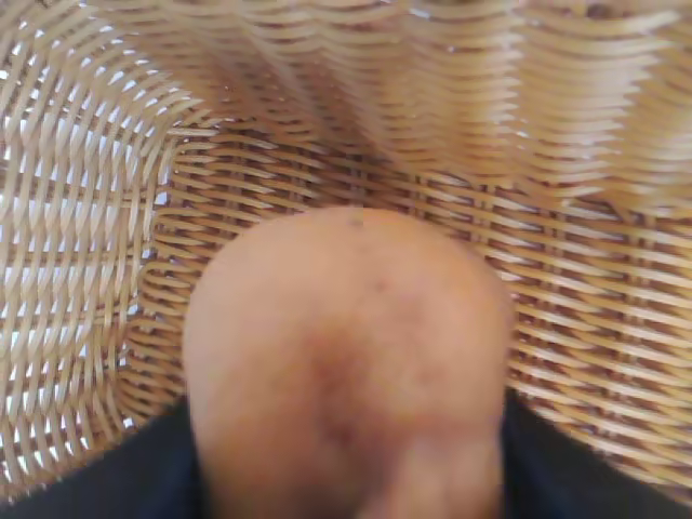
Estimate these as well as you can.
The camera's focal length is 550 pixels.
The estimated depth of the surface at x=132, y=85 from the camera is 183 mm.
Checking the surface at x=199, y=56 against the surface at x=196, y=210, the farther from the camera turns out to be the surface at x=196, y=210.
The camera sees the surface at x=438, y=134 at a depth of 154 mm.
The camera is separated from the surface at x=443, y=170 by 174 mm.
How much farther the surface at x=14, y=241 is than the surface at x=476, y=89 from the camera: 45 mm.
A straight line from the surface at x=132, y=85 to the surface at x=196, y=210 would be 46 mm long.
